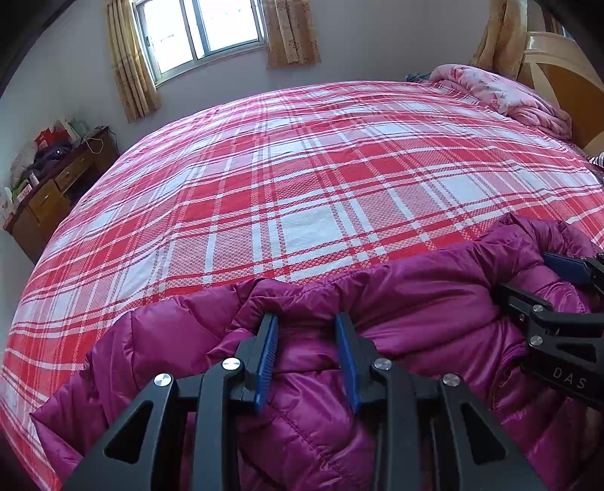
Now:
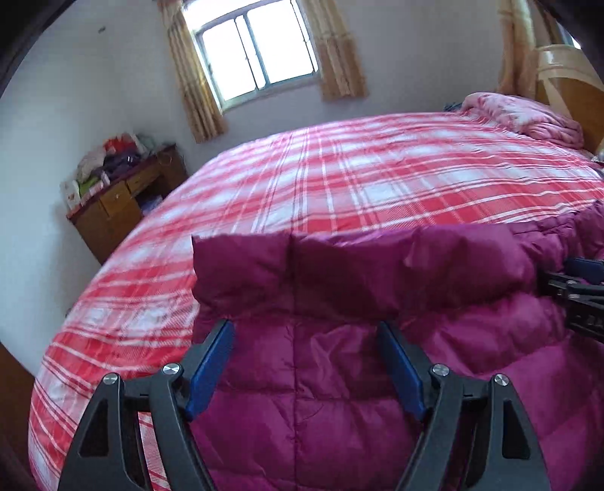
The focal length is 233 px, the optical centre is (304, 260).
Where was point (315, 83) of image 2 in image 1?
[260, 50]
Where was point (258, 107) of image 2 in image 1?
[195, 78]
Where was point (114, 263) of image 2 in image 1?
[18, 313]
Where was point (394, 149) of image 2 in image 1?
[343, 126]
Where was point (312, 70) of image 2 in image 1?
[258, 36]
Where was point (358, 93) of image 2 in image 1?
[308, 60]
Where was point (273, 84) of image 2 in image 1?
[212, 52]
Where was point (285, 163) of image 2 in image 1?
[188, 152]
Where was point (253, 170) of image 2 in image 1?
[152, 166]
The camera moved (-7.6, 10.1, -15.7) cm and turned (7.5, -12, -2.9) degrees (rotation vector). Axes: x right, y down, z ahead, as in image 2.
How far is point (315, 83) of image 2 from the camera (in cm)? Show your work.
In image 1: (260, 50)
Lens distortion: too large to triangulate
Estimated depth ~ 151.2 cm
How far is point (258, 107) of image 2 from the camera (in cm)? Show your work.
In image 1: (195, 78)
Lens distortion: too large to triangulate
Estimated depth ~ 167.1 cm
